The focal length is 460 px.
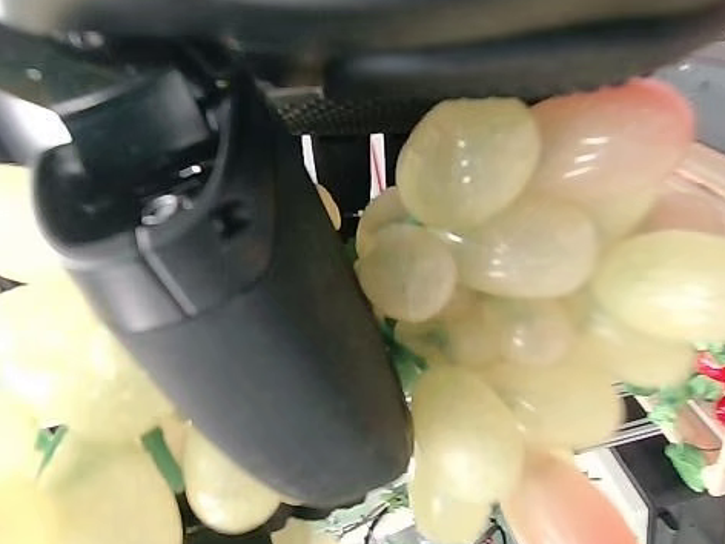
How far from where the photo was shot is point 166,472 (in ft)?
0.271

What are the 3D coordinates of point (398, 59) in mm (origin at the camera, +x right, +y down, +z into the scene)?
(4, -24, 53)

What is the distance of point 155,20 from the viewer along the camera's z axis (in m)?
0.046

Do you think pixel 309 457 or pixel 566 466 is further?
pixel 566 466

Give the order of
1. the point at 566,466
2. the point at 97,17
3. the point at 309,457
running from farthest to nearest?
the point at 566,466
the point at 309,457
the point at 97,17

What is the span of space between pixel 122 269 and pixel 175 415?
37 millimetres

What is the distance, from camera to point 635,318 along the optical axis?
0.082 m

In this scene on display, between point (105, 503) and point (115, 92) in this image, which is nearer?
point (115, 92)

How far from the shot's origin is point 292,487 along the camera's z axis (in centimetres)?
7.2

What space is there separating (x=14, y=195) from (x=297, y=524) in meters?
0.090

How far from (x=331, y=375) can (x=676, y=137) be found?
0.209ft

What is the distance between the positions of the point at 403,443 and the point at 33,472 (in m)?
0.061

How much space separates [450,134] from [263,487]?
2.61 inches

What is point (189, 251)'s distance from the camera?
1.93 inches

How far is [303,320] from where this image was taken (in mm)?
58

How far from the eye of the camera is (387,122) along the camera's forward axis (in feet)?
0.255

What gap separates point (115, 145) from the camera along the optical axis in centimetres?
5.1

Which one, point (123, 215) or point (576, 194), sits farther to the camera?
point (576, 194)

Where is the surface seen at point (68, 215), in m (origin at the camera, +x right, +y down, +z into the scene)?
(-0.033, -0.006, 0.051)

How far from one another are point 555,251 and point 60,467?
90 millimetres

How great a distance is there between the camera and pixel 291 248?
5.6 centimetres

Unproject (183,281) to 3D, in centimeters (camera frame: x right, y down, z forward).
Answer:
(-2.0, 0.1, 5.0)

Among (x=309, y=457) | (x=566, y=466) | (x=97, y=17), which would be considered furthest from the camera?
(x=566, y=466)
